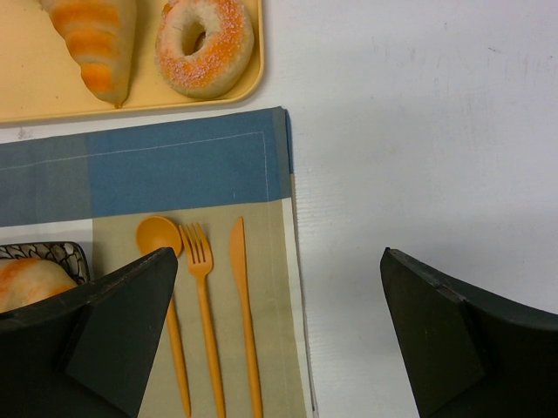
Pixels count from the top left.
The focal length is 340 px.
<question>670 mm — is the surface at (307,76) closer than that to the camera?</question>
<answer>yes</answer>
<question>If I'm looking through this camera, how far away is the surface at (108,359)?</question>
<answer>roughly 9 cm</answer>
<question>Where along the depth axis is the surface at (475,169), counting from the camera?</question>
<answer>roughly 29 cm</answer>
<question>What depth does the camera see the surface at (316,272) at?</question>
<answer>roughly 29 cm</answer>
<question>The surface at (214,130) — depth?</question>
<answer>roughly 31 cm</answer>
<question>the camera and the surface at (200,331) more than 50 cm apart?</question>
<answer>no</answer>
